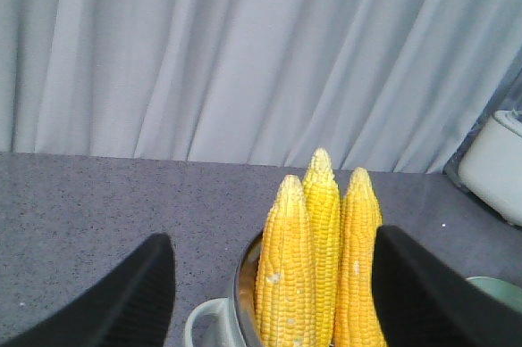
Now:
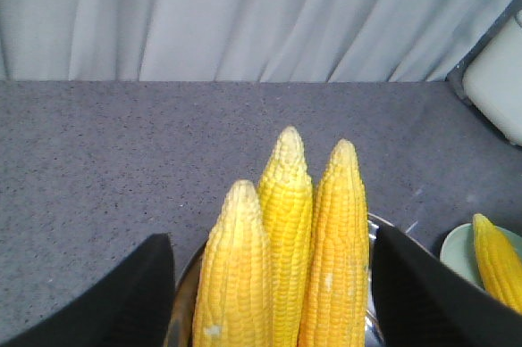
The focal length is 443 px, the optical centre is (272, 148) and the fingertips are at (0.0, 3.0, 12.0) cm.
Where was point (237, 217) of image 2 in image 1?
[288, 197]
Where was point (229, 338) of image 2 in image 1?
[285, 282]
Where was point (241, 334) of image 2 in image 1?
[295, 280]
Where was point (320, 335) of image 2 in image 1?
[352, 311]
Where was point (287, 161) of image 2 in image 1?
[320, 168]
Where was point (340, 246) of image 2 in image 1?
[363, 240]
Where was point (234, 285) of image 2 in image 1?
[288, 242]
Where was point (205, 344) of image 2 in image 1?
[267, 290]
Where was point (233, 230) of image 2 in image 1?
[286, 206]
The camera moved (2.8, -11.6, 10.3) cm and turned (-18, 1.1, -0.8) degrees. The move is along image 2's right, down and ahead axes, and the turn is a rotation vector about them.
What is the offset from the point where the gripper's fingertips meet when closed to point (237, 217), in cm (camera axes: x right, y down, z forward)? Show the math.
Match in image 1: (288, 197)
Lens distortion: small
Corrected for the turn = (288, 197) rotated by (18, -1.1, 0.8) degrees = (280, 57)
Parallax in y = 57 − 217 = -160 px
Pixels from centre = 57 − 148 = -91 px
Depth = (focal length × move down − pixels from centre × move ahead) ÷ parallax = (443 × (-11.6) − (-91) × 10.3) ÷ (-160) = (-5138.8 − (-937.3)) ÷ (-160) = -4201.5 ÷ (-160) = 26.3 cm
Right of the camera = (x − centre x) × depth ÷ focal length = (237 − 272) × 26.3 ÷ 443 = -2.1 cm
Down from the camera = (y − centre y) × depth ÷ focal length = (217 − 148) × 26.3 ÷ 443 = 4.1 cm
Offset = (right, down, depth) − fingertips = (-2.1, 4.1, 26.3) − (0.0, 3.0, 12.0) = (-2.1, 1.1, 14.3) cm
Between the fingers? no
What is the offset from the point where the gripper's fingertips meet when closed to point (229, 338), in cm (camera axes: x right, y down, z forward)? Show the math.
Match in image 1: (285, 282)
Lens distortion: small
Corrected for the turn = (285, 282) rotated by (18, -1.1, 0.8) degrees = (275, 139)
Parallax in y = 139 − 338 = -199 px
Pixels from centre = 139 − 148 = -9 px
Depth = (focal length × move down − pixels from centre × move ahead) ÷ parallax = (443 × (-11.6) − (-9) × 10.3) ÷ (-199) = (-5138.8 − (-92.7)) ÷ (-199) = -5046.1 ÷ (-199) = 25.4 cm
Right of the camera = (x − centre x) × depth ÷ focal length = (229 − 272) × 25.4 ÷ 443 = -2.5 cm
Down from the camera = (y − centre y) × depth ÷ focal length = (338 − 148) × 25.4 ÷ 443 = 10.9 cm
Offset = (right, down, depth) − fingertips = (-2.5, 10.9, 25.4) − (0.0, 3.0, 12.0) = (-2.5, 7.9, 13.4) cm
Between the fingers? no
